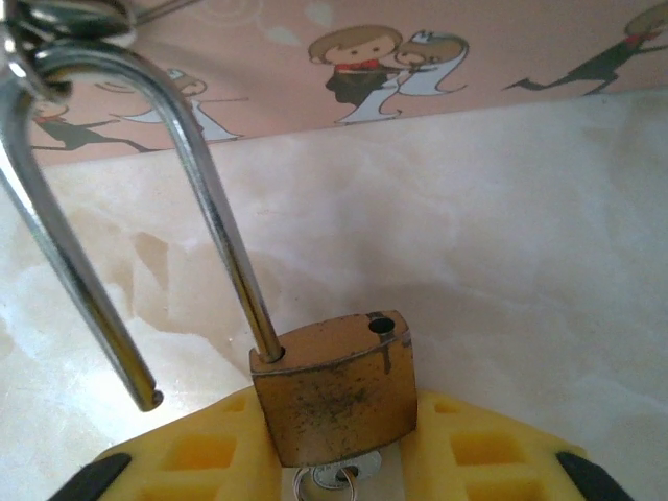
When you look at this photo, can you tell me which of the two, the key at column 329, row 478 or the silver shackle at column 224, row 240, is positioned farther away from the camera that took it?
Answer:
The key
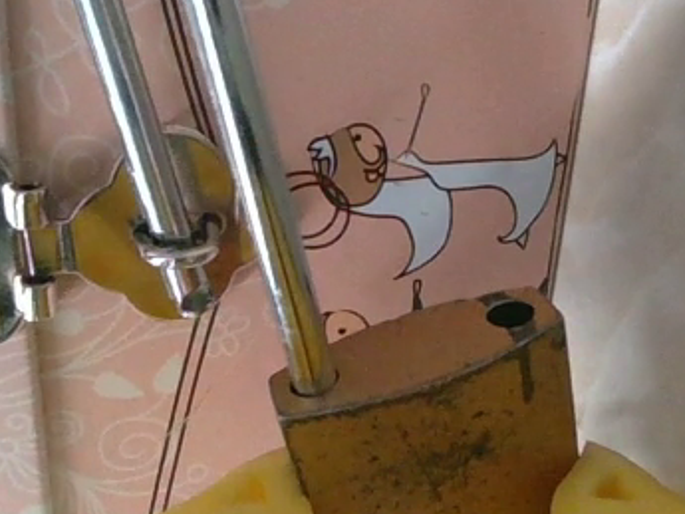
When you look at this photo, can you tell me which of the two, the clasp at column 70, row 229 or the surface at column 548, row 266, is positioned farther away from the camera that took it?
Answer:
The surface at column 548, row 266
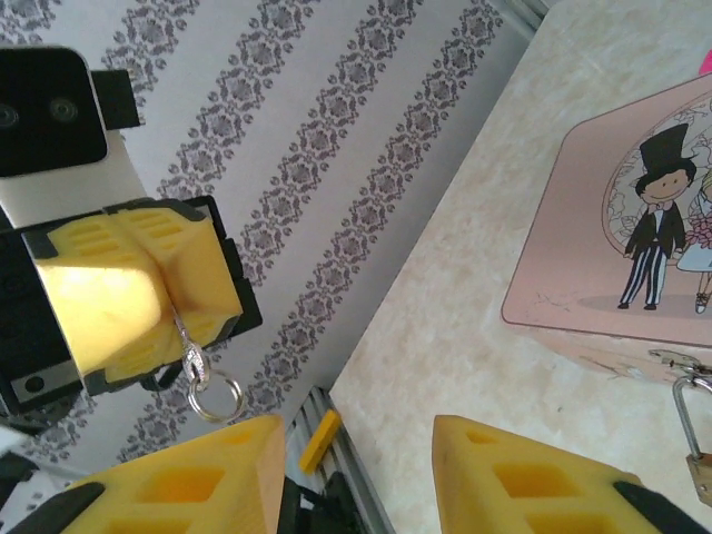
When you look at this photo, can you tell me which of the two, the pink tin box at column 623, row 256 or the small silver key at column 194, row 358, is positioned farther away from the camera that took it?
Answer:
The pink tin box
